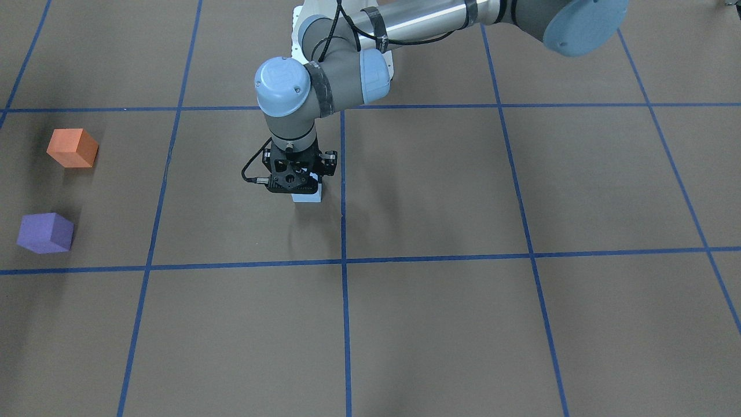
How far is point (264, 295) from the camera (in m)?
0.80
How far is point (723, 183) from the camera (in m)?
0.96
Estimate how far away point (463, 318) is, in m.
0.80
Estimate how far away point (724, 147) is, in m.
1.01
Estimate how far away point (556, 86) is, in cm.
106.3
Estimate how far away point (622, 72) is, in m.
1.09
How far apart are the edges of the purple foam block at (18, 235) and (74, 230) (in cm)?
8.7
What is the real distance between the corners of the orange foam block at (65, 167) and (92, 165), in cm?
5.3
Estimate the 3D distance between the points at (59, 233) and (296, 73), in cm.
61.8
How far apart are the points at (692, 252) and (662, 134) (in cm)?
31.4
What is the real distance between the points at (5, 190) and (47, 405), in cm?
46.9
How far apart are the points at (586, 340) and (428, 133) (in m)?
0.56
